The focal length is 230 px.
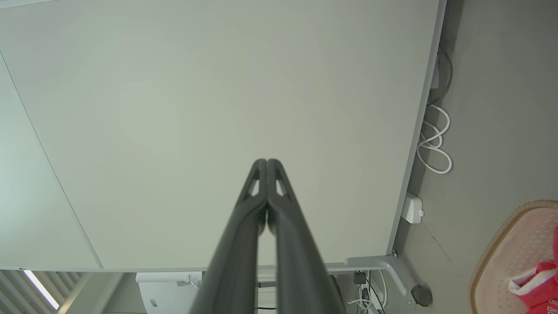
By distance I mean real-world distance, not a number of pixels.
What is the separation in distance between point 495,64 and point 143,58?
0.838m

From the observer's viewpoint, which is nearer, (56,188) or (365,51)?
(365,51)

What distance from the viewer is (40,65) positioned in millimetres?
560

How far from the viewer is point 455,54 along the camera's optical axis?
2.055 ft

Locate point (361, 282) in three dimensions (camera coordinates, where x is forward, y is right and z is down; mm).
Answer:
(1338, 473, 716)

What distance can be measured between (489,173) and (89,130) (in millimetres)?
1068

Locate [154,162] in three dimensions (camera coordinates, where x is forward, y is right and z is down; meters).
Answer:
(0.709, -0.392, 0.019)

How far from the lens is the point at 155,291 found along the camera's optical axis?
3.457ft

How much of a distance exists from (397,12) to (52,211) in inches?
49.58

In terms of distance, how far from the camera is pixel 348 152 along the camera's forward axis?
724 mm

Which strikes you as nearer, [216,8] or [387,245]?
[216,8]

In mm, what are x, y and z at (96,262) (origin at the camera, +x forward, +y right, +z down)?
(903, -750, 434)

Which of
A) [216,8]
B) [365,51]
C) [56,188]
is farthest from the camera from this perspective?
[56,188]

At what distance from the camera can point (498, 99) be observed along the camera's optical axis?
513 millimetres

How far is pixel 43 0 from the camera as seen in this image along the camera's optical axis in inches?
19.49

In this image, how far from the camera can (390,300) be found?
3.583 ft

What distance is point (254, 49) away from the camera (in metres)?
0.581

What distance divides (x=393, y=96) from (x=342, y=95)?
0.479ft

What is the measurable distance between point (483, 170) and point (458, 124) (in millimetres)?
141

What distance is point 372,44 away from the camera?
23.20 inches

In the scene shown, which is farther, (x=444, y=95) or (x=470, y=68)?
(x=444, y=95)

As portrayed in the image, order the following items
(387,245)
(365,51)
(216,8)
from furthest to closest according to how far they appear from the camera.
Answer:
1. (387,245)
2. (365,51)
3. (216,8)

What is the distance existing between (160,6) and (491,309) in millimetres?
927
